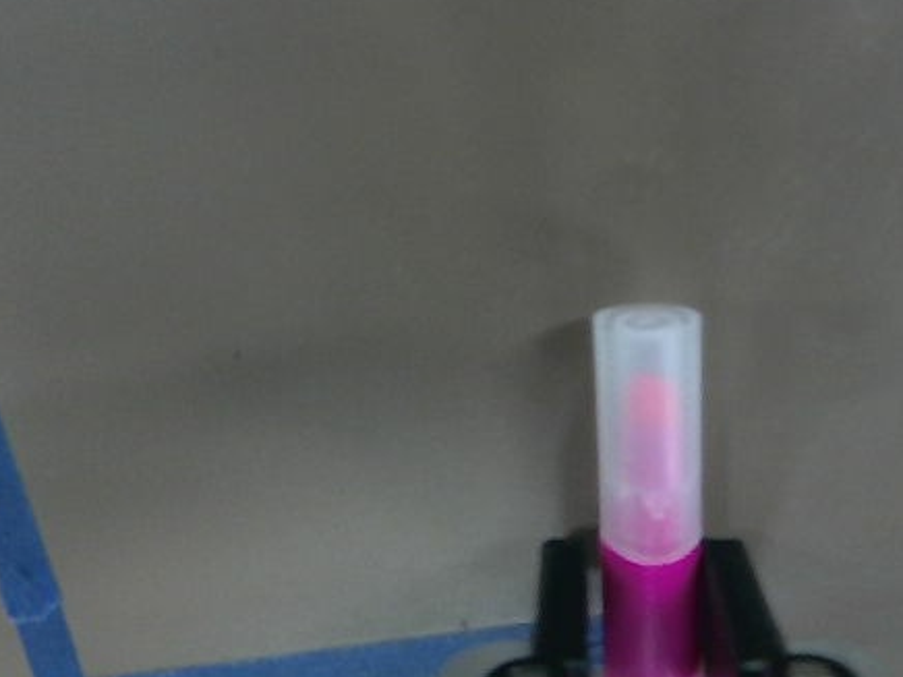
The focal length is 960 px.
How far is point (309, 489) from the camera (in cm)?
16.5
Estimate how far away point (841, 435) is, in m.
0.155
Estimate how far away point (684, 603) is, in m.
0.149
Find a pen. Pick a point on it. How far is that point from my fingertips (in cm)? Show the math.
Where the fingertips would meet: pixel (643, 598), depth ≈ 16.0 cm
Pen: pixel (649, 344), depth ≈ 14.4 cm
Ahead = object depth − fingertip depth = 14.4 − 16.0 = -1.6 cm
Right of the fingertips ≈ 0.0 cm
Down from the fingertips ≈ -4.4 cm
Total distance = √(ahead² + right² + down²) = √((-1.6)² + 0.0² + (-4.4)²) = 4.7 cm
